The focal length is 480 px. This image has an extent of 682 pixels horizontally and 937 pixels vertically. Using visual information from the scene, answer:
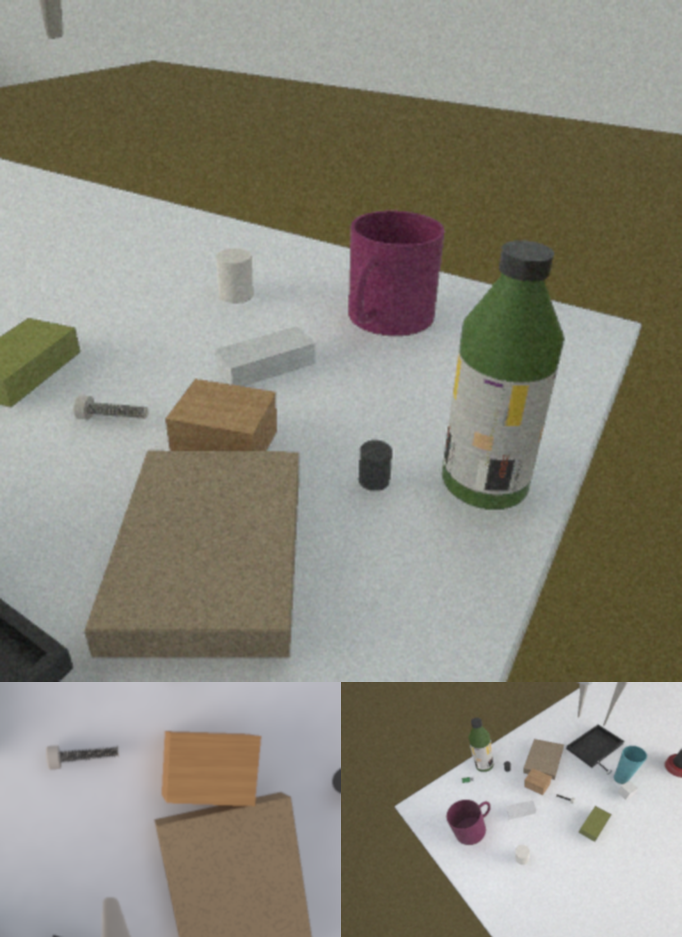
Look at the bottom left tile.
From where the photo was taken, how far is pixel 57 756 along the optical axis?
36.6cm

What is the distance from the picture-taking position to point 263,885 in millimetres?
401

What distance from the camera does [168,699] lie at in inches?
15.25

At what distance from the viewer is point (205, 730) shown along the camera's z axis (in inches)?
15.58

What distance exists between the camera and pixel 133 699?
384 mm

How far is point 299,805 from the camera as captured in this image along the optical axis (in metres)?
0.418

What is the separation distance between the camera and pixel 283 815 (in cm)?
39.1
